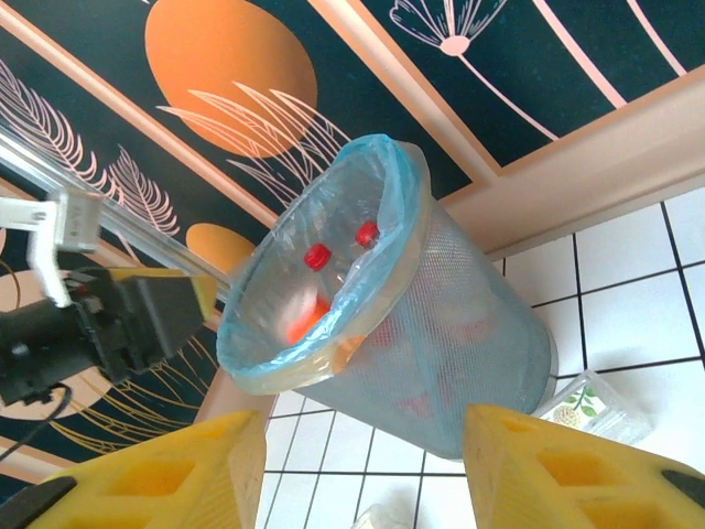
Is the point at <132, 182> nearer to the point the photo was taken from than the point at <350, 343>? no
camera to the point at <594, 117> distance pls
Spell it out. forty-eight centimetres
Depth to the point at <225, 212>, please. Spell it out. seventy-seven centimetres
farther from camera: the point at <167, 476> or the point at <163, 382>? the point at <163, 382>
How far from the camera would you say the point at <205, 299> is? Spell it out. thirty-two centimetres
